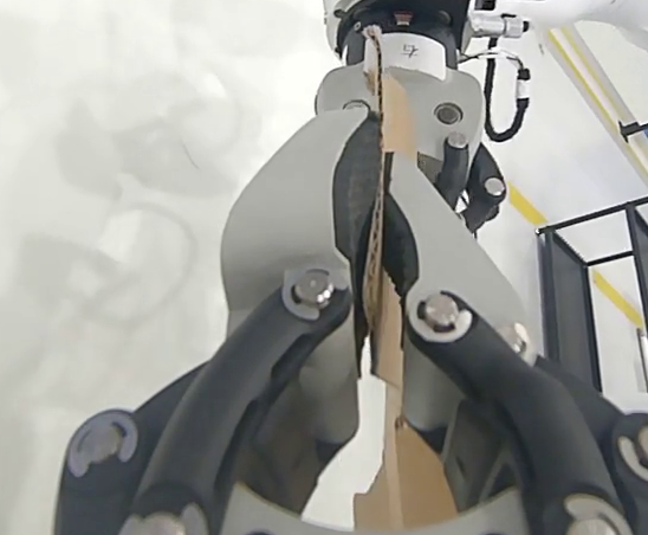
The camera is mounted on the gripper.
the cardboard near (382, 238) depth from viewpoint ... 11.2 cm
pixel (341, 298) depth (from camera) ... 9.1 cm
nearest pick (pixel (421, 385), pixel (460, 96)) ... pixel (421, 385)
